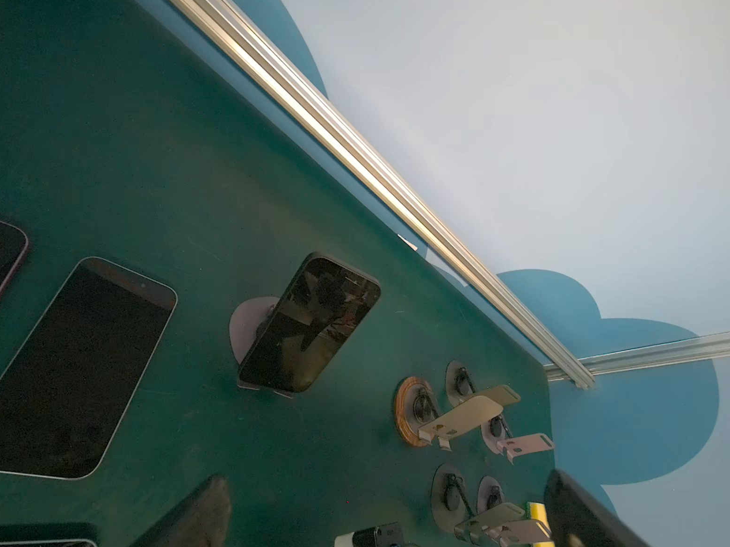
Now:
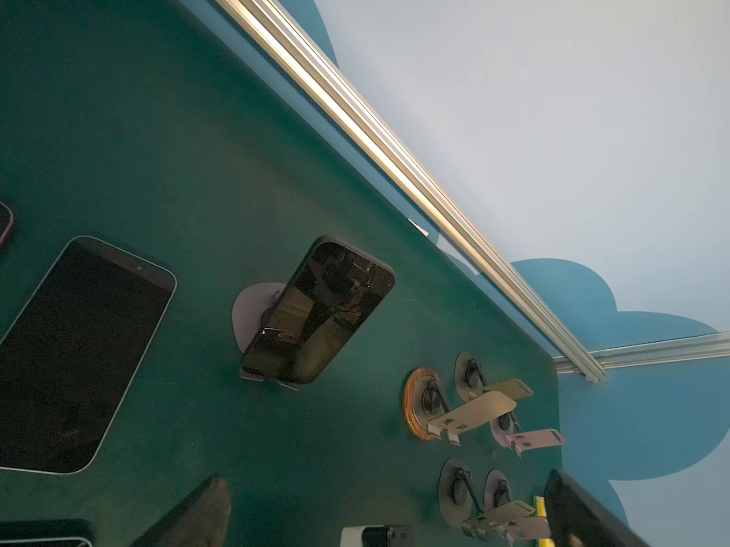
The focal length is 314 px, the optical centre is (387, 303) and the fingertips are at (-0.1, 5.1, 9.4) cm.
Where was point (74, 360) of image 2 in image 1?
[81, 372]
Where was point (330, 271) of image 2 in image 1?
[321, 286]
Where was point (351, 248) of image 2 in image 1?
[341, 264]
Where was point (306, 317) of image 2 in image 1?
[299, 328]
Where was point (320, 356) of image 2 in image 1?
[313, 366]
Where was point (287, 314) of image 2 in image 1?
[282, 325]
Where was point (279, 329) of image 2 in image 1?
[274, 339]
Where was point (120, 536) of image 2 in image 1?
[123, 538]
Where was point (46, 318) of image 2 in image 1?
[55, 335]
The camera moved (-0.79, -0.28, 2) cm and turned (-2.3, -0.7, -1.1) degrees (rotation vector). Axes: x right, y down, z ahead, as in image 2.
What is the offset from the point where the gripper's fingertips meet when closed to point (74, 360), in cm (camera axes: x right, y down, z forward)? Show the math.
In image 1: (81, 372)
Lens distortion: small
With the camera's turn undone = (81, 372) rotated by (2.3, 0.7, 1.1) degrees = (90, 352)
Shift in x = 90 - 74 = 16 px
Pixels from centre = 90 - 387 = -297 px
Depth = (focal length * move right - pixels from centre * move ahead) / shift = (314 * (-0.79) - (-297) * 2) / 16 = (-248.06 - (-594)) / 16 = 345.94 / 16 = 21.6 cm
Right of the camera: about -21.6 cm
Down from the camera: about 3.5 cm
From the fingertips = (right, down, depth) - fingertips = (-21.6, 3.5, 21.6) - (-0.1, 5.1, 9.4) = (-21.5, -1.6, 12.2) cm
Between the fingers? no
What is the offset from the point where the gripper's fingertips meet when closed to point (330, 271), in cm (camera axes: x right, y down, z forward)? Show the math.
In image 1: (321, 286)
Lens distortion: small
With the camera's turn undone = (321, 286) rotated by (2.3, 0.7, 1.1) degrees = (325, 272)
Shift in x = 325 - 330 = -5 px, too small to triangulate
Depth: about 22.6 cm
Right of the camera = (x - centre x) * depth / focal length = (330 - 387) * 22.6 / 314 = -4.1 cm
Down from the camera = (y - centre y) * depth / focal length = (271 - 303) * 22.6 / 314 = -2.3 cm
From the fingertips = (right, down, depth) - fingertips = (-4.1, -2.3, 22.6) - (-0.1, 5.1, 9.4) = (-4.0, -7.4, 13.2) cm
Between the fingers? no
